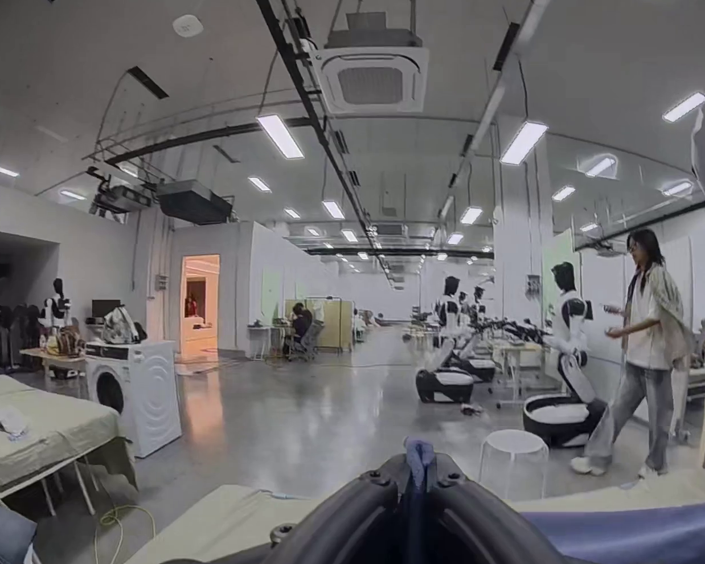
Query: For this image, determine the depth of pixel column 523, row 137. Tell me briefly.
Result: It's roughly 3.63 m from the lens.
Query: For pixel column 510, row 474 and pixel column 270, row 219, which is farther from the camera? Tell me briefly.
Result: My answer is pixel column 270, row 219.
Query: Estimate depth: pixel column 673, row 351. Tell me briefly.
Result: The camera is 1.26 m from pixel column 673, row 351.
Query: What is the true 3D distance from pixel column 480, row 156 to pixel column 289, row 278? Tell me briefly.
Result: Estimated: 5.83 m.
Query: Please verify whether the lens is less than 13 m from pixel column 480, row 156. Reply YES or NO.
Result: YES
